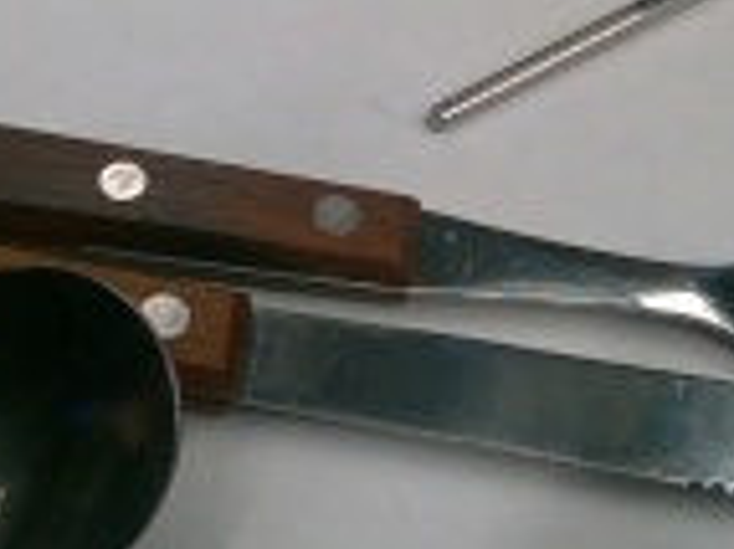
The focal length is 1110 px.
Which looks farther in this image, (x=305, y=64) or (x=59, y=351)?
(x=305, y=64)

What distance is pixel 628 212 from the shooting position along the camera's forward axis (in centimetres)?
15.8

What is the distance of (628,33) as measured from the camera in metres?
0.178

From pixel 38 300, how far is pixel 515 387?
2.23 inches

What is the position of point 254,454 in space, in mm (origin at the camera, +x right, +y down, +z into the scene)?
(-13, 21, 130)

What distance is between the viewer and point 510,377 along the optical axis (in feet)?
0.445

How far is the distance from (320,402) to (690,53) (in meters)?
0.089

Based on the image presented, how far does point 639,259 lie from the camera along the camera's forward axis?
14.9 cm

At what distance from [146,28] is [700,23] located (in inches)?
3.51

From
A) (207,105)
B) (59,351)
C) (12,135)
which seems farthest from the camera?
(207,105)

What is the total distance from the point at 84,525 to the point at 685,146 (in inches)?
4.06

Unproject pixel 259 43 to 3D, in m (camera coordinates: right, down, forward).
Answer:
(-0.016, -0.035, 0.164)

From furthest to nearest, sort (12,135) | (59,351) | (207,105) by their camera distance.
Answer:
(207,105) → (12,135) → (59,351)

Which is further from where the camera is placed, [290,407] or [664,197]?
[664,197]

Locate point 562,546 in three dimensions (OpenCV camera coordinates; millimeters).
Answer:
(22, 30, 130)

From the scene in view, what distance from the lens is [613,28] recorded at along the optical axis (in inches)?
6.99

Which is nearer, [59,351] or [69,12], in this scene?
[59,351]

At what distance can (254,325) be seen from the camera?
13.1 centimetres

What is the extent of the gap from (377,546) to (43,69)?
3.20 inches

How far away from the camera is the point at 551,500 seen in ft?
0.437

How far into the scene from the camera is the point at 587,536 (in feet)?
0.431

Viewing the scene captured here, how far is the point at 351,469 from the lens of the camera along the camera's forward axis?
0.429ft
